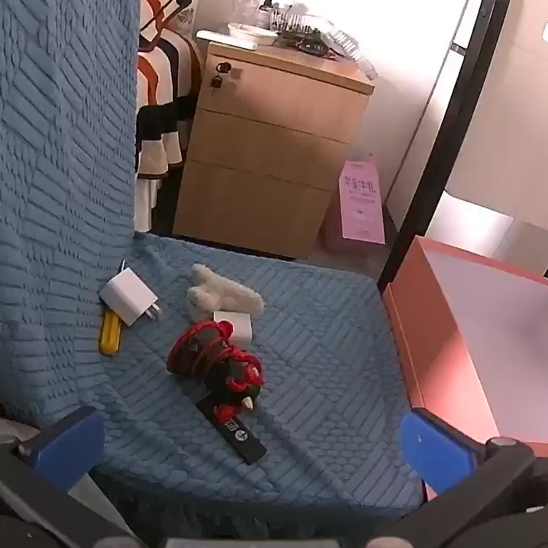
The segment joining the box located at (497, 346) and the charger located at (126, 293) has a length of 52.8 centimetres.
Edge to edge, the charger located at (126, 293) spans 5.6 centimetres.
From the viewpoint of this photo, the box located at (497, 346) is 63.1 centimetres away.
